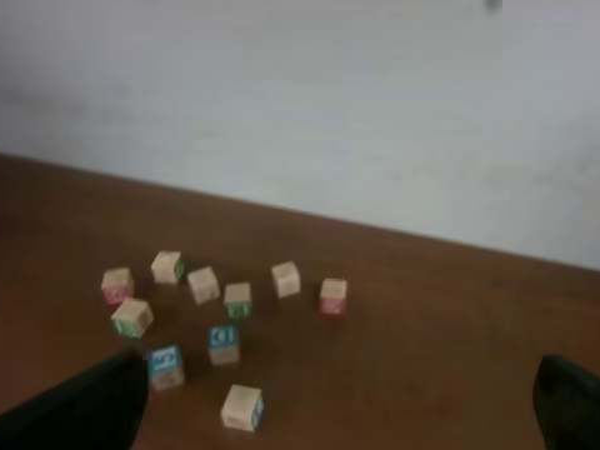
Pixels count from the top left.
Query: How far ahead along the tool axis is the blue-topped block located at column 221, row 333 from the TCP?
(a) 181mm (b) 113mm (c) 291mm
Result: c
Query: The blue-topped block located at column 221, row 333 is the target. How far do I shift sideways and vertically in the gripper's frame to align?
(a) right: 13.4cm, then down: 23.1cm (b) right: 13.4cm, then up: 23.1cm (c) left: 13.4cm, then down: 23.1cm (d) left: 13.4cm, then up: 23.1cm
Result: c
